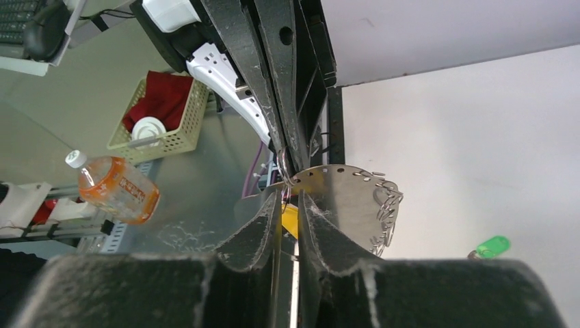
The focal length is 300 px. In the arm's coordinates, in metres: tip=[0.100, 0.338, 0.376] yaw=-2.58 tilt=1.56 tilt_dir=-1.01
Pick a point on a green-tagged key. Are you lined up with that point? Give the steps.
Green-tagged key: at (492, 247)
Spot straight below the gripper: (363, 324)
Gap right in the image ≈ 0.202 m
Gap up in the image ≈ 0.088 m
Image right, in the arm's axes = (cos(yaw), sin(yaw)) = (cos(-2.58), sin(-2.58)) = (-0.846, -0.533)
Image up, in the arm's axes = (-sin(yaw), cos(yaw)) = (0.533, -0.846)
Move = gap right · image right + gap up · image up = 0.202 · (-0.846, -0.533) + 0.088 · (0.533, -0.846) = (-0.124, -0.182) m
New position = tip + move = (0.100, 0.338) + (-0.124, -0.182) = (-0.024, 0.156) m
Length of the move = √((-0.124)² + (-0.182)²) = 0.220 m
Lined up (within 0.02 m)? 0.220 ≥ 0.02, so no
